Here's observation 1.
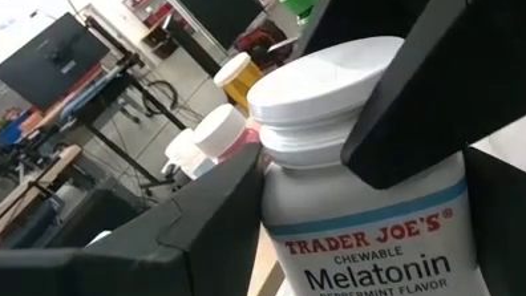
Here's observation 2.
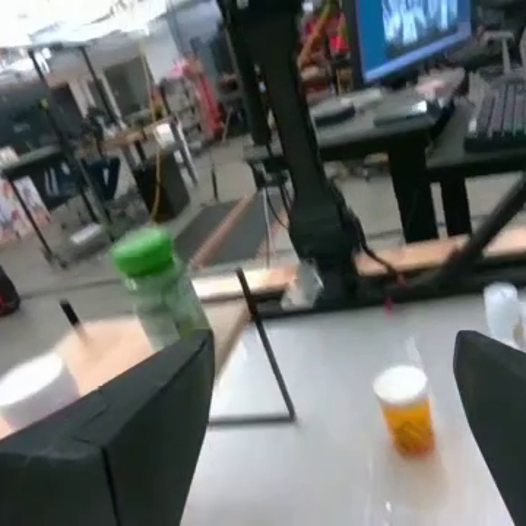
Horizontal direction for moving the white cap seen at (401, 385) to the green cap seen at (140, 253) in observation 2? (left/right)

left

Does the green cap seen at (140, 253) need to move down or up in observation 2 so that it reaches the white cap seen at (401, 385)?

down

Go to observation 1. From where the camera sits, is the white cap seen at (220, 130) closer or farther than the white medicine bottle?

farther

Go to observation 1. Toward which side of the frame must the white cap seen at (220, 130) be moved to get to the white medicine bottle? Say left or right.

right

